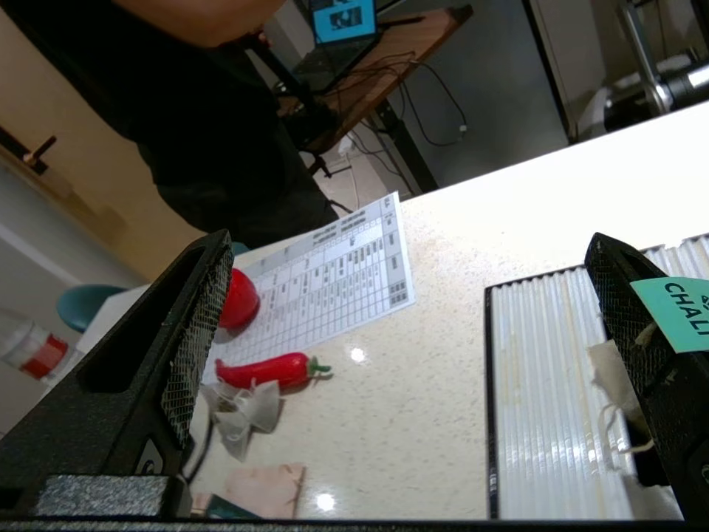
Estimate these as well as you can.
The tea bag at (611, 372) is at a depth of 183mm.
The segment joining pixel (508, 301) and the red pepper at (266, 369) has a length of 325mm.
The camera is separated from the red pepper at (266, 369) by 496mm.
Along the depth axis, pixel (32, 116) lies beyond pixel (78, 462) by 2029mm.
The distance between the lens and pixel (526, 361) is 206mm.
